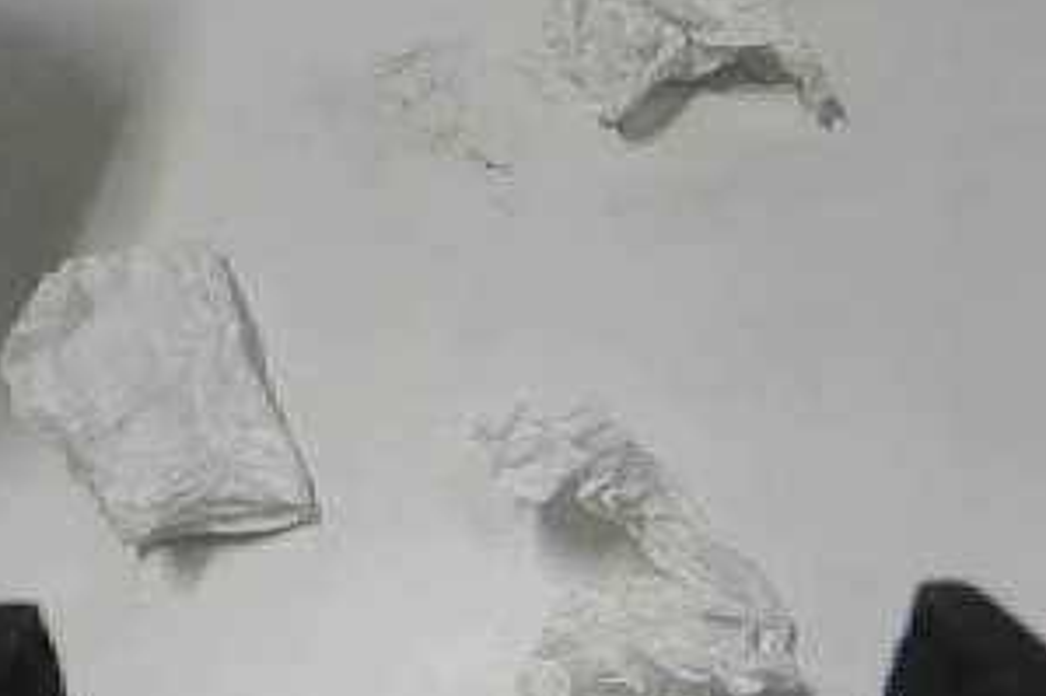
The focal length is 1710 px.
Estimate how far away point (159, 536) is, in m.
0.387
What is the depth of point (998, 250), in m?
0.389
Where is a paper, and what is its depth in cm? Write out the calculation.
Position in the image: (131, 354)
Edges: (52, 442), (262, 363)
Span in the image = √((262 - 52)² + (442 - 363)²) = 224 px
Actual span ≈ 5.1 cm
Distance from the camera = focal length × actual span / span in the image = 1710 × 5.1 / 224 = 38.9 cm
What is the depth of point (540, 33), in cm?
44.7
